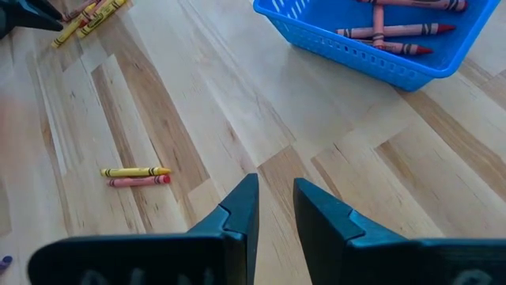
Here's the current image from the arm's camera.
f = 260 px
Say the move that gets the fingers lined up with the blue basket at column 308, row 26. Roughly is fine. The offset is 3 centimetres right and 7 centimetres up.
Compared with the jaws, is the pink crayon at column 162, row 179 on the left or the right? Should be left.
How far in the gripper's pointing direction does the blue basket at column 308, row 26 lie beyond the fingertips? Roughly is fine. Approximately 11 centimetres.
How far do I need to slide sideways to line up with the yellow crayon at column 122, row 172? Roughly is fine. My estimate is 16 centimetres left.
What vertical offset, in the gripper frame, lies between the red crayon at column 422, row 28 and the gripper's approach axis? Roughly is fine. 7 centimetres up relative to the gripper axis.
In the photo, does the red crayon at column 422, row 28 appear to the left of the hand? no
